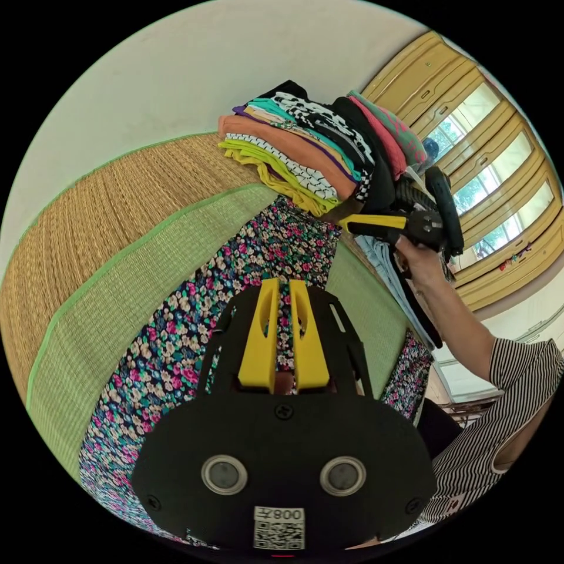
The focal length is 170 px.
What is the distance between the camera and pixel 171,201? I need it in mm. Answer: Roughly 238 millimetres
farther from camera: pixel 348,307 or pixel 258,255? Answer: Pixel 348,307
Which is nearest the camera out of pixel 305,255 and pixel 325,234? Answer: Pixel 305,255
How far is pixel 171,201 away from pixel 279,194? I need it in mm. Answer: Roughly 228 millimetres
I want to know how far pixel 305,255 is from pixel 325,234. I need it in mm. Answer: Roughly 92 millimetres
